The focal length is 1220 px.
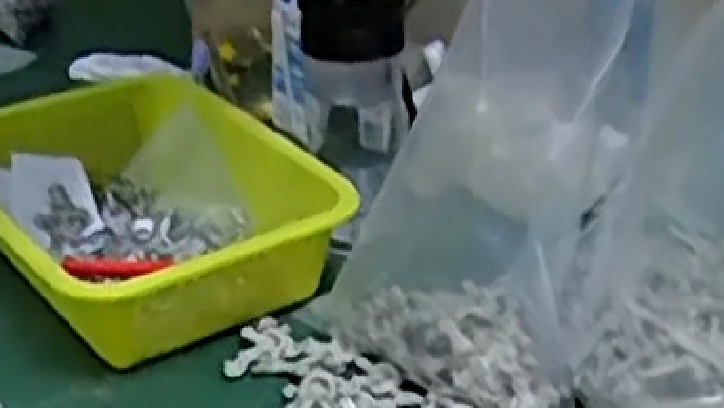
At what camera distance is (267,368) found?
0.71 meters

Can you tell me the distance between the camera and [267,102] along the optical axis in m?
1.05

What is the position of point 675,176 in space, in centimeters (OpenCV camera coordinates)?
(22.3, -2.0, 85.6)

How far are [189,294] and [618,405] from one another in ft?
0.87

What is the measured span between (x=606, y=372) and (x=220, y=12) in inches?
21.55

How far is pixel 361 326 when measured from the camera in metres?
0.72

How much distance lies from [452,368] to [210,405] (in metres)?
0.14

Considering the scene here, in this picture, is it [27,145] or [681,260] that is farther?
[27,145]

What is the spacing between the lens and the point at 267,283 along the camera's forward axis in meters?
0.78

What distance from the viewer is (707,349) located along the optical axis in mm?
597

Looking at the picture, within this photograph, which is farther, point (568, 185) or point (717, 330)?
point (568, 185)

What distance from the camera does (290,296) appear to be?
2.563 feet

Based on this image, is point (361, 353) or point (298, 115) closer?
point (361, 353)

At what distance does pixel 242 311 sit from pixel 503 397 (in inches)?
6.98

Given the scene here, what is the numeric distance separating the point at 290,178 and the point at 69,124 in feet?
0.65

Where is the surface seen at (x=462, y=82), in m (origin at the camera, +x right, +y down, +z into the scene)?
(0.082, -0.100, 0.999)

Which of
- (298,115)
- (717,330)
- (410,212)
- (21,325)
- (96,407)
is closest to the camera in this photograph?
(717,330)

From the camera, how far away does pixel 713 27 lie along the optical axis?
803mm

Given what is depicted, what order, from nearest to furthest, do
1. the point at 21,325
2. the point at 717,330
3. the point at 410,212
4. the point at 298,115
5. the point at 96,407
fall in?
the point at 717,330 → the point at 96,407 → the point at 21,325 → the point at 410,212 → the point at 298,115

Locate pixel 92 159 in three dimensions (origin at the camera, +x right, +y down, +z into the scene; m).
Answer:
(-0.202, -0.034, 0.931)

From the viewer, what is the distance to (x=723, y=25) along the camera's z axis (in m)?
0.79

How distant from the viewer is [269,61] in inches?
40.62

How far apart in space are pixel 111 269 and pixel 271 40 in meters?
0.30
